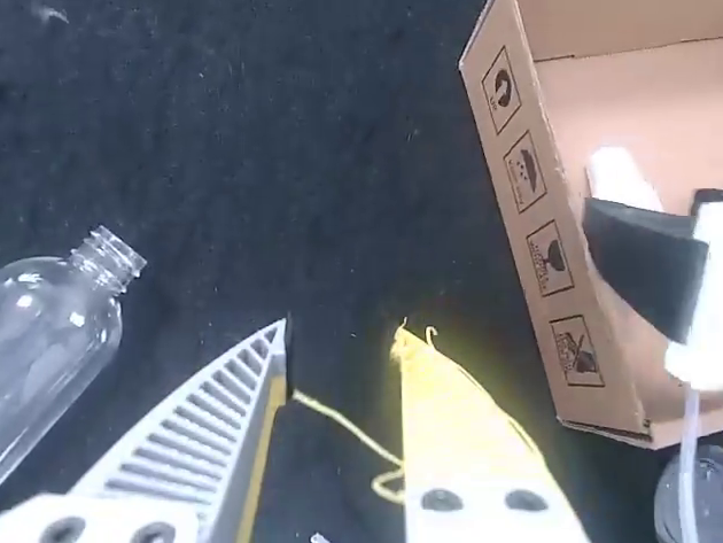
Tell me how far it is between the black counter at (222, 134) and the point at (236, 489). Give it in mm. 151 mm
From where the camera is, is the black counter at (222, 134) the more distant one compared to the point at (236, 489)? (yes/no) Yes
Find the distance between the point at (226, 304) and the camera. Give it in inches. 7.4 in
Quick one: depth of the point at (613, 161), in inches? 8.4 in
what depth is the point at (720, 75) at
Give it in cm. 23.2 cm
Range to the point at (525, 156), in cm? 18.0 cm
